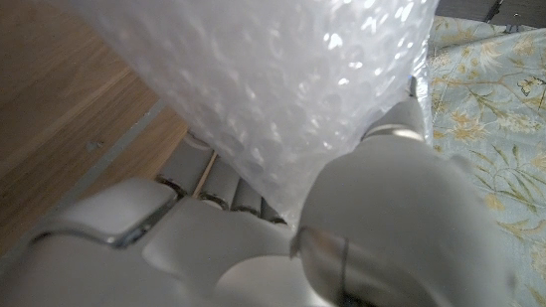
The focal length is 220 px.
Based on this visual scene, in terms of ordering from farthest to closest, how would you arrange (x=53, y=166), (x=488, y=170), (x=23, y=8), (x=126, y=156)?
(x=488, y=170), (x=126, y=156), (x=53, y=166), (x=23, y=8)

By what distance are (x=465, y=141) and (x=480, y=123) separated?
80 mm

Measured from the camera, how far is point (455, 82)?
0.715 meters

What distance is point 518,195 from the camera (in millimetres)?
541

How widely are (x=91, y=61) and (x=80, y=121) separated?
0.071 m

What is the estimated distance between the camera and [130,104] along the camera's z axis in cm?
32.6

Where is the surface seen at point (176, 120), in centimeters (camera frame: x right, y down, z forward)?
(-19.0, -5.9, 42.7)

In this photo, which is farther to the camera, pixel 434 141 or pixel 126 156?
pixel 434 141

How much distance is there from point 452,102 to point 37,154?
914 mm

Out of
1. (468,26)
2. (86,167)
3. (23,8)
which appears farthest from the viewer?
(468,26)

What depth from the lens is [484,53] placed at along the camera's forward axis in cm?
75.5

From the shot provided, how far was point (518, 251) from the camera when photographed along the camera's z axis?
48.1 cm

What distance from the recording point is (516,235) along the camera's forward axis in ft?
1.629

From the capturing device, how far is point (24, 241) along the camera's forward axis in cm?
24.9

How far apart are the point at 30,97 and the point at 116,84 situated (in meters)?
0.094

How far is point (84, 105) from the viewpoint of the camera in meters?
0.268

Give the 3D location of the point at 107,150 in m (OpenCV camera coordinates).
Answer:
(-0.243, -0.004, 0.313)

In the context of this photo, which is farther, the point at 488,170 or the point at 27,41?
the point at 488,170

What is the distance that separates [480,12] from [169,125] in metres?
1.838

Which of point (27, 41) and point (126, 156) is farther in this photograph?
point (126, 156)

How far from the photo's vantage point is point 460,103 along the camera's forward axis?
67.6cm

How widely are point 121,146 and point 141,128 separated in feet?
0.135

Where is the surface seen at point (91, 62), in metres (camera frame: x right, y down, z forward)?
(-0.221, -0.103, 0.263)
